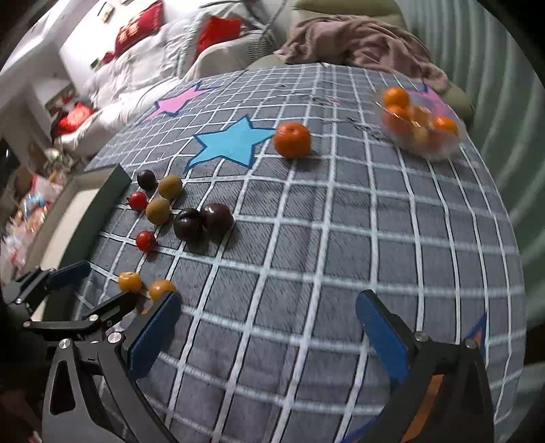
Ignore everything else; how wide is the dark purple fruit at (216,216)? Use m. 0.024 metres
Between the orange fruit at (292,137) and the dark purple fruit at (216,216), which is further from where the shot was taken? the orange fruit
